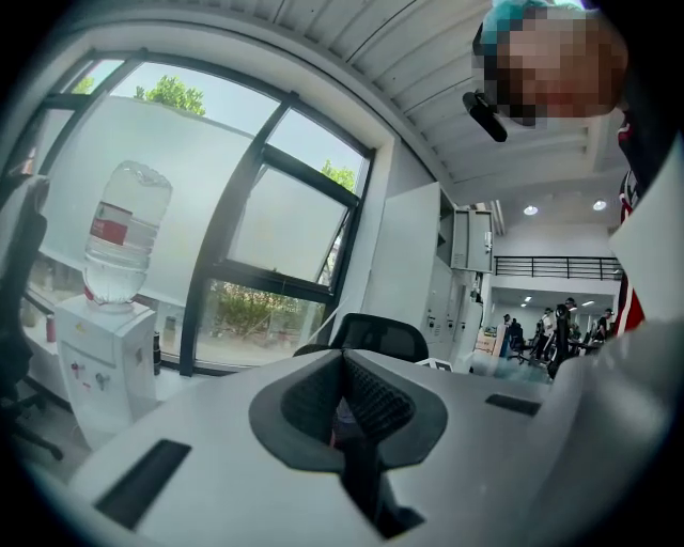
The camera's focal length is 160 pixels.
I need to know if point x=324, y=165 is closer than 3m to the camera. Format: JSON
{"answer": true}

What is the distance between point x=428, y=172 and point x=457, y=137, measured point to point in metres? Roughly is fine. Format: JSON
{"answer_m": 0.6}

Any idea how far point x=324, y=165 is from point x=389, y=212 in metres? Roughly is fine. Format: JSON
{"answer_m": 0.8}

